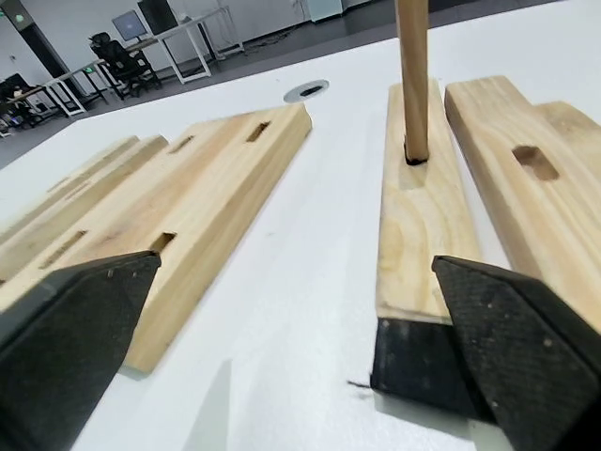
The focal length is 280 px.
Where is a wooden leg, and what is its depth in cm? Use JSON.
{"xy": [418, 146], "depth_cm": 14.7}
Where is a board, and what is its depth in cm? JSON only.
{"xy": [539, 192], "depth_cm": 11.6}
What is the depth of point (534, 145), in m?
0.136
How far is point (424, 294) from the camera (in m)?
0.105
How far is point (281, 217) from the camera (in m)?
0.181
